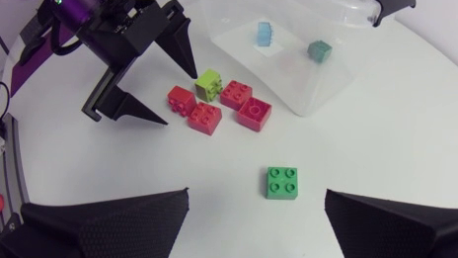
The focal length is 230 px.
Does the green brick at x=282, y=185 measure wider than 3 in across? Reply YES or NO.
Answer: NO
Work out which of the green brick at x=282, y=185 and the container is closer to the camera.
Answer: That's the container.
